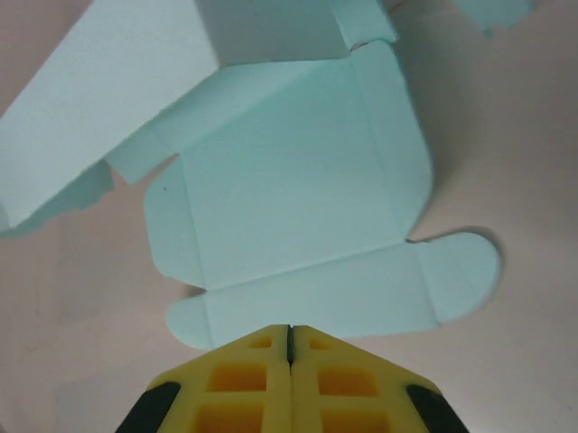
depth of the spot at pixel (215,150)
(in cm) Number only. 24.1
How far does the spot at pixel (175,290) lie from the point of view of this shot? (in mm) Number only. 267
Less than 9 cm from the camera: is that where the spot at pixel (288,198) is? No.
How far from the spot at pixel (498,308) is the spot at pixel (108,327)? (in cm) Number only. 31.8
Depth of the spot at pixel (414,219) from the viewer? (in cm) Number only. 16.3
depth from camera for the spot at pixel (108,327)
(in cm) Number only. 32.6
